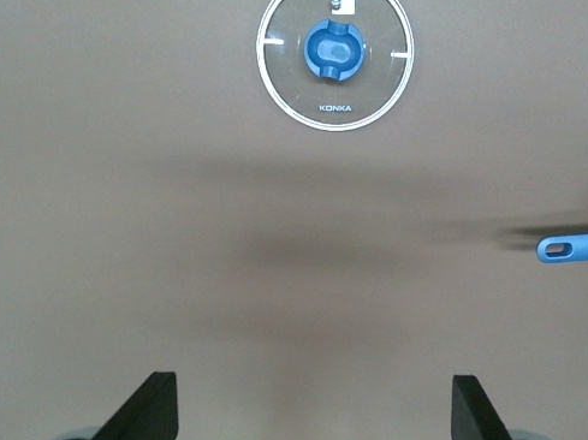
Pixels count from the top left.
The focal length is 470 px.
**find the forward offset of the lid at <336, 49> from the fingertips along the gripper's axis
I need it in inches.**
about 12.6 in

